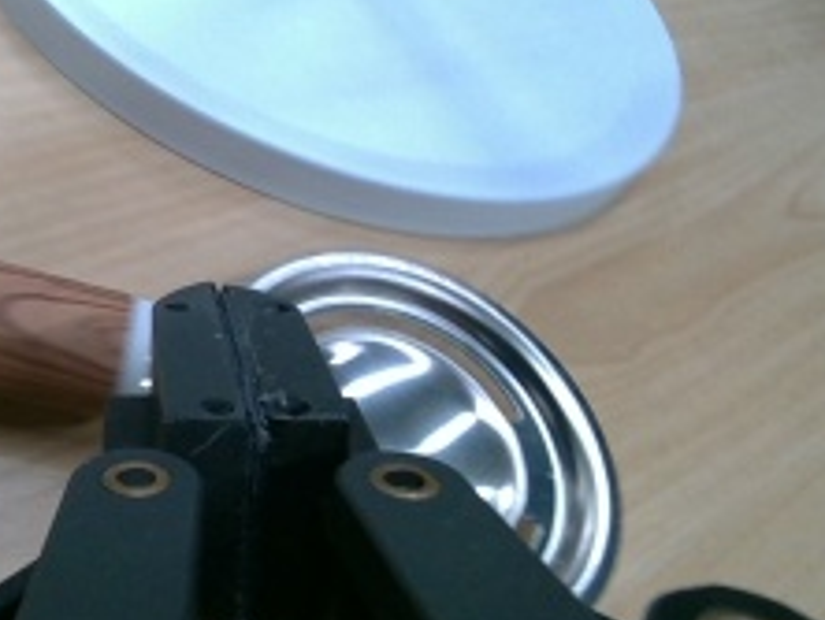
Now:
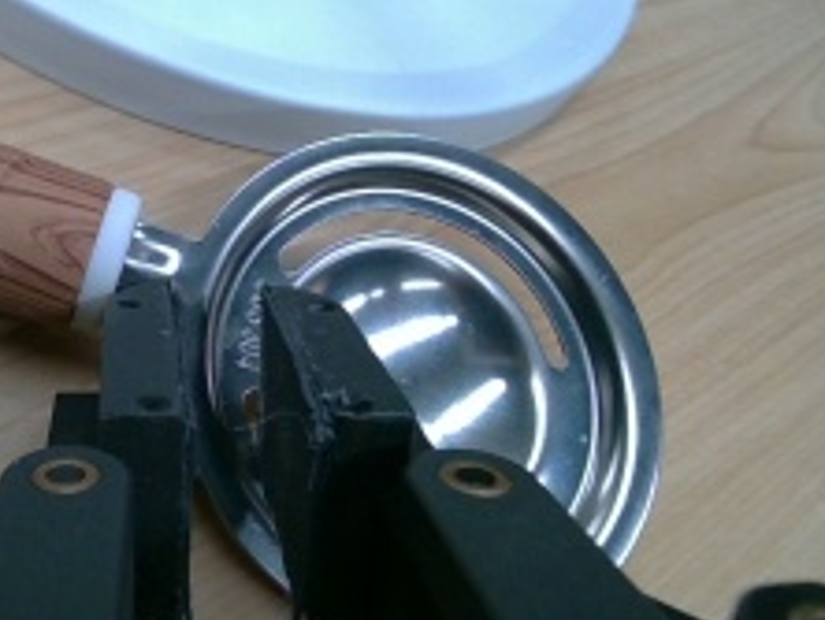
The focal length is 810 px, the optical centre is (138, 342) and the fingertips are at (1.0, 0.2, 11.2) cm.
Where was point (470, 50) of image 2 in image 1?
[550, 144]
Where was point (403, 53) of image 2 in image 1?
[497, 148]
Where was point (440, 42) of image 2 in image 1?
[526, 138]
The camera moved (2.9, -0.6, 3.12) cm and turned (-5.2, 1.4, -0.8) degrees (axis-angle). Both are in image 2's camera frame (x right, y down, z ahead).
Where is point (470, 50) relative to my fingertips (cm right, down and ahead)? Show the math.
Match in image 1: (550, 144)
Lens distortion: small
Without the rotation = (550, 144) rotated by (5.2, -1.4, 0.8) degrees = (539, 73)
Parallax in x = 539 − 470 = 69 px
Pixels from centre = 539 − 138 = 401 px
Depth = (focal length × move right − pixels from centre × move ahead) ÷ parallax = (810 × 2.9 − 401 × 3.12) ÷ 69 = (2349 − 1251.12) ÷ 69 = 1097.88 ÷ 69 = 15.9 cm
Right of the camera = (x − centre x) × depth ÷ focal length = (470 − 138) × 15.9 ÷ 810 = 6.5 cm
Down from the camera = (y − centre y) × depth ÷ focal length = (50 − 342) × 15.9 ÷ 810 = -5.7 cm
From the fingertips = (right, down, depth) − fingertips = (6.5, -5.7, 15.9) − (1.0, 0.2, 11.2) = (5.5, -5.9, 4.7) cm
Between the fingers? no
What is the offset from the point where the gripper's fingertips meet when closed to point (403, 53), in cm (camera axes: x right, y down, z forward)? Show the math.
Match in image 1: (497, 148)
Lens distortion: small
Without the rotation = (497, 148) rotated by (5.2, -1.4, 0.8) degrees = (486, 76)
Parallax in x = 486 − 403 = 83 px
Pixels from centre = 486 − 138 = 348 px
Depth = (focal length × move right − pixels from centre × move ahead) ÷ parallax = (810 × 2.9 − 348 × 3.12) ÷ 83 = (2349 − 1085.76) ÷ 83 = 1263.24 ÷ 83 = 15.2 cm
Right of the camera = (x − centre x) × depth ÷ focal length = (403 − 138) × 15.2 ÷ 810 = 5.0 cm
Down from the camera = (y − centre y) × depth ÷ focal length = (53 − 342) × 15.2 ÷ 810 = -5.4 cm
From the fingertips = (right, down, depth) − fingertips = (5.0, -5.4, 15.2) − (1.0, 0.2, 11.2) = (4.0, -5.6, 4.0) cm
Between the fingers? no
